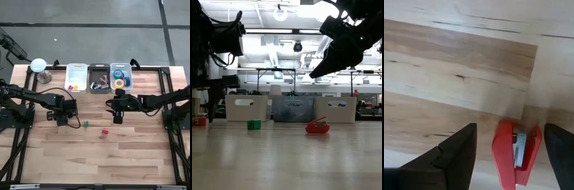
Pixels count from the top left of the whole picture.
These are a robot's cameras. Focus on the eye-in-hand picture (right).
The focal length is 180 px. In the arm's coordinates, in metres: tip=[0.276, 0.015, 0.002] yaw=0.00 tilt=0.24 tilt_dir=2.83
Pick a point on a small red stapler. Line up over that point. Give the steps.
Small red stapler: at (515, 154)
Spot straight below the gripper: (516, 133)
Offset right in the image ≈ 0.001 m
Offset up in the image ≈ -0.008 m
Image right, in the arm's axes = (cos(yaw), sin(yaw)) = (cos(0.00), sin(0.00)) = (1.000, 0.000)
Image up, in the arm's axes = (-sin(yaw), cos(yaw)) = (0.000, 1.000)
Move = offset right × image right + offset up × image up = 0.001 × (1.000, 0.000) + (-0.008) × (0.000, 1.000) = (0.001, -0.008) m
Target = tip + move = (0.276, 0.015) + (0.001, -0.008) = (0.277, 0.007) m
Length of the move = √(0.001² + (-0.008)²) = 0.008 m
Lined up already (within 0.02 m)? 0.008 < 0.02, so yes
